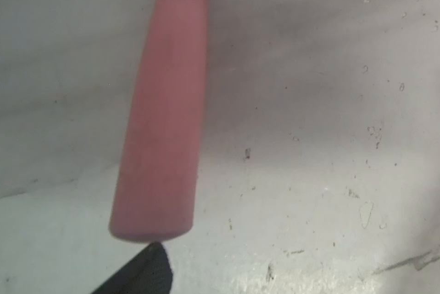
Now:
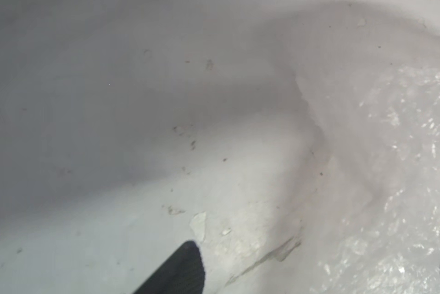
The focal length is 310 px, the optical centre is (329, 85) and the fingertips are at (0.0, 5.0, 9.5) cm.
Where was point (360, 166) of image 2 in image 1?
out of view
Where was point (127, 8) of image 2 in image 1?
[361, 34]
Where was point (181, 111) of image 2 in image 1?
[375, 116]
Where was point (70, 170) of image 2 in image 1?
[298, 138]
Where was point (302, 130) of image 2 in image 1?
out of view
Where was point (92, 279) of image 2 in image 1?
[288, 228]
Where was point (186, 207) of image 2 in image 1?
[361, 194]
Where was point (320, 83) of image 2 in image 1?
out of view
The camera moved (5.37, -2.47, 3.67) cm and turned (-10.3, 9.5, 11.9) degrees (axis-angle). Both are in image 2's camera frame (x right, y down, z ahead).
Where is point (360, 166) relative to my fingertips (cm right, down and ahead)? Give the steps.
In image 1: out of view, so can't triangulate
Estimated depth ≈ 15.0 cm
Right of the camera ≈ 1.5 cm
Down from the camera ≈ 3.7 cm
Offset = (right, down, depth) − fingertips = (1.5, 3.7, 15.0) − (0.0, 5.0, 9.5) = (1.5, -1.3, 5.5) cm
Is that point where the fingertips would close? no
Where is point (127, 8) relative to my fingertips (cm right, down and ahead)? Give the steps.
In image 1: (361, 34)
Lens distortion: small
With the camera's turn undone = (361, 34) rotated by (10.3, -9.5, -11.9) degrees = (292, -26)
Disparity in x = 292 − 127 = 165 px
Pixels from centre = 292 − 329 = -37 px
Depth = (focal length × move right − pixels from centre × move ahead) / disparity = (310 × 5.37 − (-37) × 3.67) / 165 = (1664.7 − (-135.79)) / 165 = 1800.49 / 165 = 10.9 cm
Right of the camera ≈ -7.1 cm
Down from the camera ≈ -2.5 cm
Offset = (right, down, depth) − fingertips = (-7.1, -2.5, 10.9) − (0.0, 5.0, 9.5) = (-7.1, -7.5, 1.4) cm
Is that point where the fingertips would close? no
